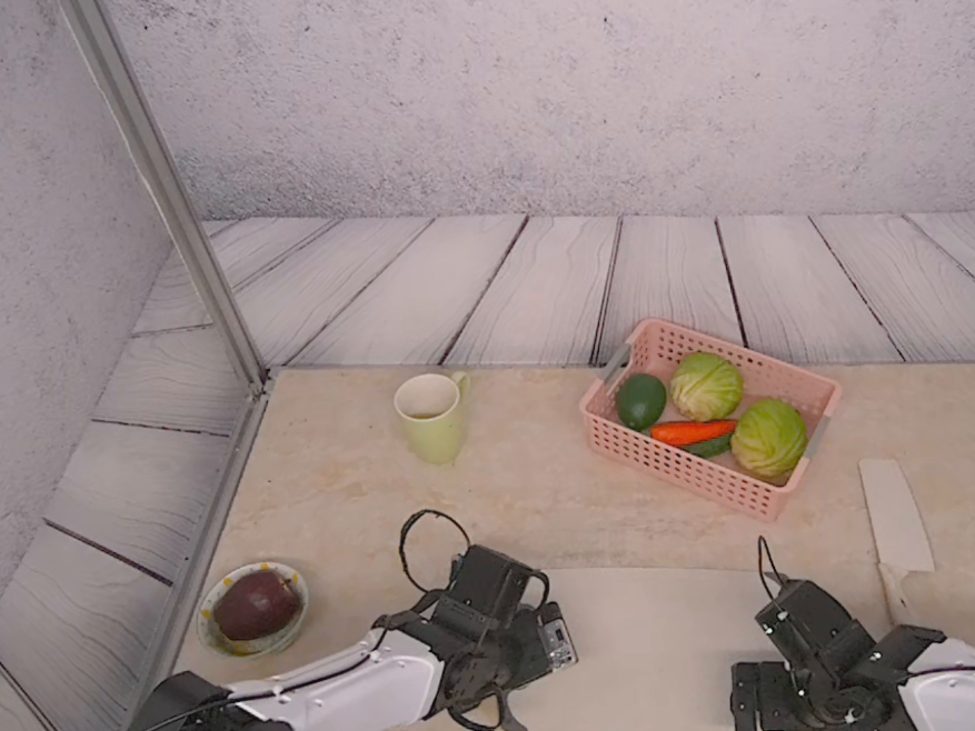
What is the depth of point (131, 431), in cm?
96.6
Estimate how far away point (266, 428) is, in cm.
118.3
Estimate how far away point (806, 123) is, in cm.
98.5
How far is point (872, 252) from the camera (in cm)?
111.8
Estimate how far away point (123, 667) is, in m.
0.948
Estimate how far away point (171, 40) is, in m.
0.908
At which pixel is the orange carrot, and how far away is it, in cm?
(674, 434), 111.6 cm
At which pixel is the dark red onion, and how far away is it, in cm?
(230, 607), 91.8 cm
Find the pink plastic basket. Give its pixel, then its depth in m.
(650, 348), 1.216 m
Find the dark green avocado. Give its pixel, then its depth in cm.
(639, 402), 114.9 cm
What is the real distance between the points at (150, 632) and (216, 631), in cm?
15.8
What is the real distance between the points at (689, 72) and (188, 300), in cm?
71.3
